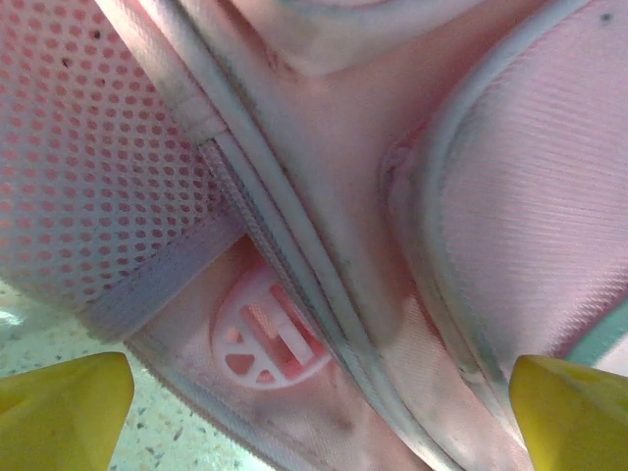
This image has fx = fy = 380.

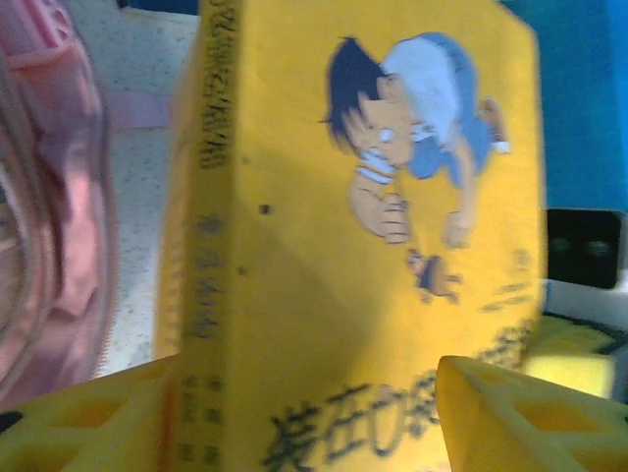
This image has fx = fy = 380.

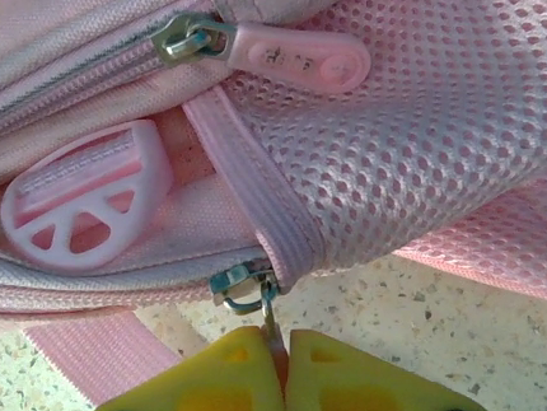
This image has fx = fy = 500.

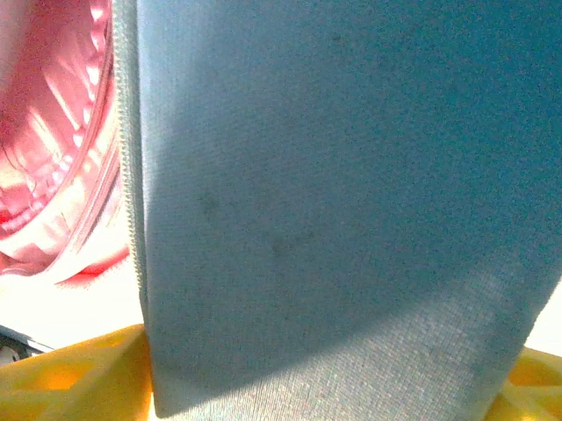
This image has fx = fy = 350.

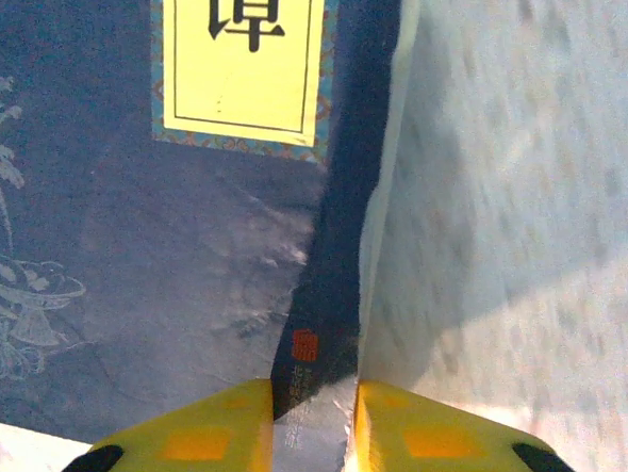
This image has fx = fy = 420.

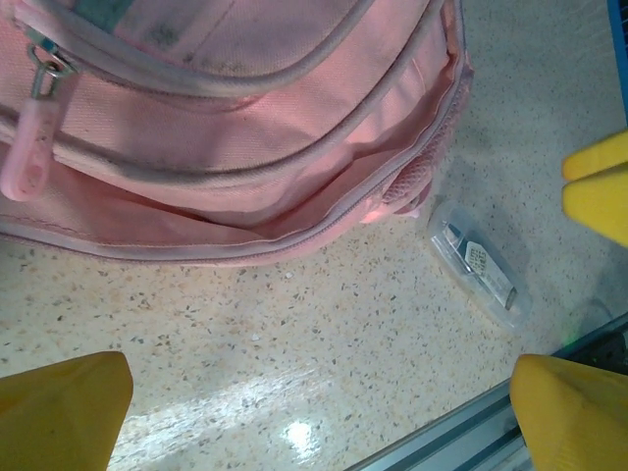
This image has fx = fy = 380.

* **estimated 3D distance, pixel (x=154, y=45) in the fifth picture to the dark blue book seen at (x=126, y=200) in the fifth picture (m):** 0.031
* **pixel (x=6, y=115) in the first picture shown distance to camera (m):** 0.076
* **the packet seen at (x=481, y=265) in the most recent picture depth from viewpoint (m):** 0.300
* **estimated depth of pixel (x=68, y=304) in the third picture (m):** 0.094
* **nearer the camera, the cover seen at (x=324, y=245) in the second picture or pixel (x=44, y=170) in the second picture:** cover seen at (x=324, y=245) in the second picture
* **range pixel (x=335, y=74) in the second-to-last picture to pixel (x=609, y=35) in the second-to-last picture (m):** 0.050
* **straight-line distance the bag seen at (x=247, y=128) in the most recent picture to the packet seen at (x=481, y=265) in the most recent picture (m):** 0.236
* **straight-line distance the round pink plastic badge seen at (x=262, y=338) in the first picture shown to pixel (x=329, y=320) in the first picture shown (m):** 0.020
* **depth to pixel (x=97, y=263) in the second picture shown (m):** 0.169
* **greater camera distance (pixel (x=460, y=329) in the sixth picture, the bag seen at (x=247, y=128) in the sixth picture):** pixel (x=460, y=329) in the sixth picture
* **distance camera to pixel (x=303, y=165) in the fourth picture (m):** 0.062
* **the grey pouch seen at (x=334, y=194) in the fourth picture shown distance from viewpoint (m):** 0.061
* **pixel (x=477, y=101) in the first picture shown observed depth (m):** 0.088
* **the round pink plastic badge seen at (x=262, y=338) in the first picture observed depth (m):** 0.103
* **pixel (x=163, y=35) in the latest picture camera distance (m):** 0.106
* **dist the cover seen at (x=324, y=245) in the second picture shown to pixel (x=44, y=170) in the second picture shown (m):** 0.160
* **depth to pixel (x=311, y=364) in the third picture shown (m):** 0.077
